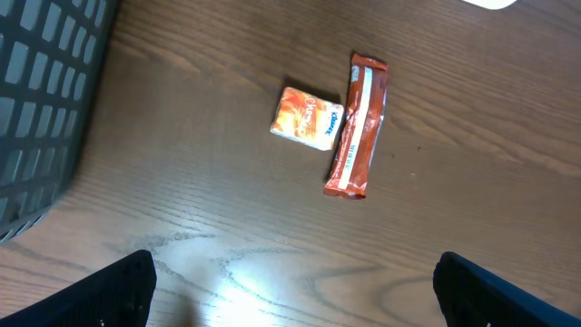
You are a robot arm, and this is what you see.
gripper pushed 16 centimetres where it points... still short of the orange packet near (346, 185)?
yes
Quick one: lateral offset from the jaws to the orange packet near (346, 185), in cm? No need to be exact.
right by 6 centimetres
